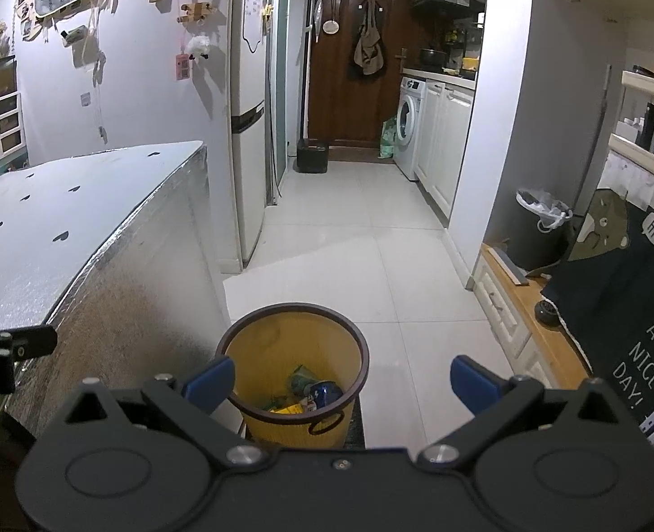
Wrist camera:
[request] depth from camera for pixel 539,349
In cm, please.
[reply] about 91.7 cm
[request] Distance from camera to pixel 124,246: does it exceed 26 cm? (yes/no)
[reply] yes
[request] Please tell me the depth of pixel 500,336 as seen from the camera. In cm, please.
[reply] about 119.1 cm
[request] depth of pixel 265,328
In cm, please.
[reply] about 62.3 cm
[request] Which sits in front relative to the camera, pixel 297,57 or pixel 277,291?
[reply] pixel 277,291
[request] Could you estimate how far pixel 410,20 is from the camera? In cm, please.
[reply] about 249.8 cm
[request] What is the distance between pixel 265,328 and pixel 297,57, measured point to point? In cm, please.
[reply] about 268.3 cm
